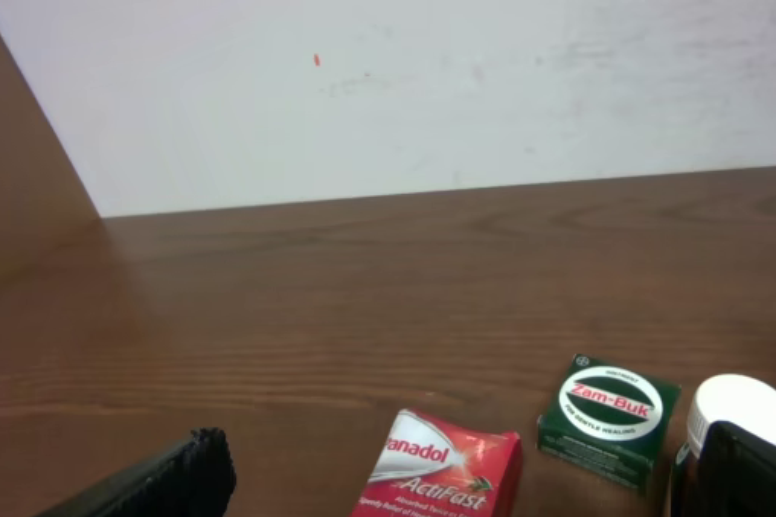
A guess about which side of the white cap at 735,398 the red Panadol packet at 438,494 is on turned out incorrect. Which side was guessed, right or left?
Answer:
Right
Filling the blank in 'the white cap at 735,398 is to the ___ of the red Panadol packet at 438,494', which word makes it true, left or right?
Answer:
Right
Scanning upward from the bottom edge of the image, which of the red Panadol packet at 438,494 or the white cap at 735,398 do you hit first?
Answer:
The red Panadol packet
